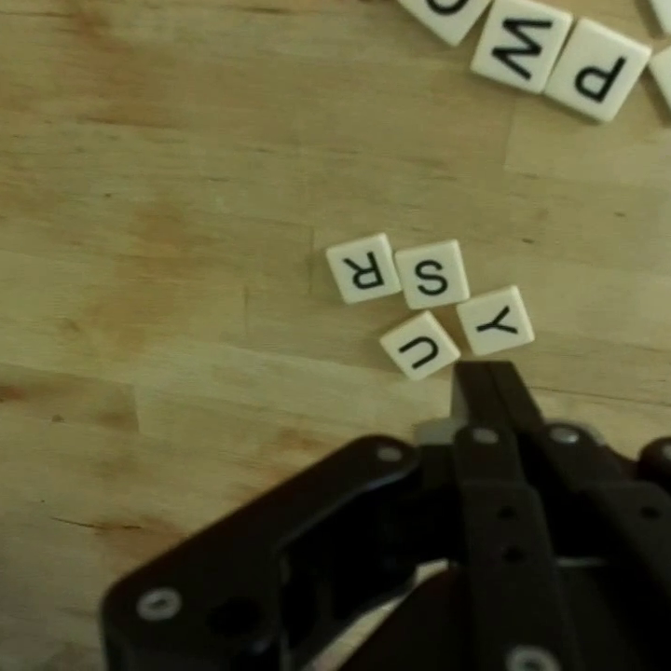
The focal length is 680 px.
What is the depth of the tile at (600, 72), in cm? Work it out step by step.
True span ~ 1.9 cm
Opposite edges: (561, 53), (631, 88)
Apparent span = sqrt((631 - 561)**2 + (88 - 53)**2) = 78 px
Distance from the camera = focal length * true span / apparent span = 680 * 1.9 / 78 = 16.6 cm
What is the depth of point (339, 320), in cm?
21.6
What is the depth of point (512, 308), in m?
0.20
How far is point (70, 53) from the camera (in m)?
0.19
